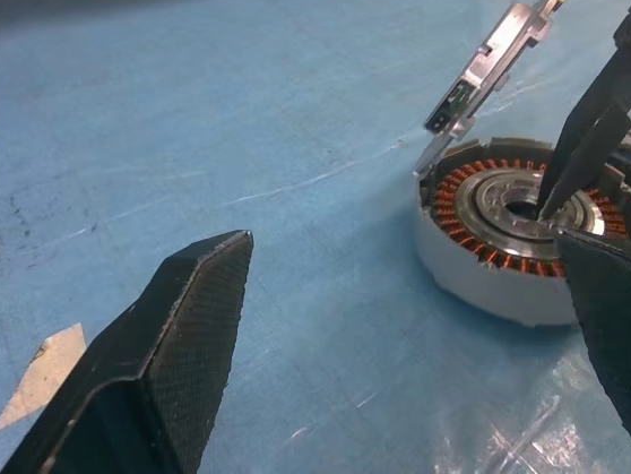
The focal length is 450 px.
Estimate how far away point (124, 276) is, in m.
0.184
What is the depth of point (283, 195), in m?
0.221
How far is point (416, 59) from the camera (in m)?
0.328
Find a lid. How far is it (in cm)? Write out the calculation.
Position in the image: (524, 26)
Edge pixels: (477, 51), (508, 76)
Size in pixels = √((508 - 477)² + (76 - 51)²) = 40 px
Physical size ≈ 1.4 cm
Depth = focal length · physical size / size in pixels = 450 · 1.4 / 40 = 15.8 cm
